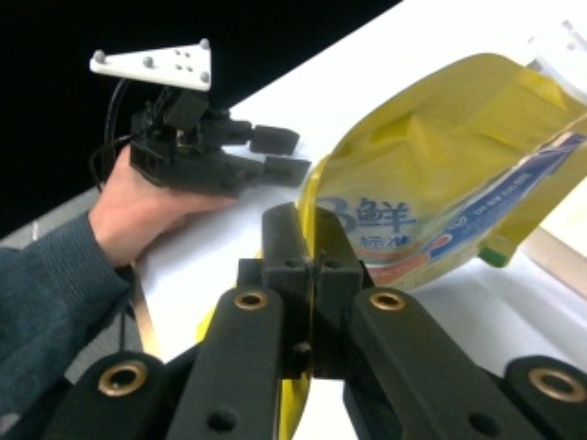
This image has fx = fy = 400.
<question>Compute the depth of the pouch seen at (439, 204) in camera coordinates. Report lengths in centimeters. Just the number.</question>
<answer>15.9</answer>
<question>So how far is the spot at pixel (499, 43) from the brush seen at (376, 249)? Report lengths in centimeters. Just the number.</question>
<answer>Not in the image.</answer>
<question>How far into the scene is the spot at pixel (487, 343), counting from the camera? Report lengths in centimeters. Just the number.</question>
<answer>23.1</answer>
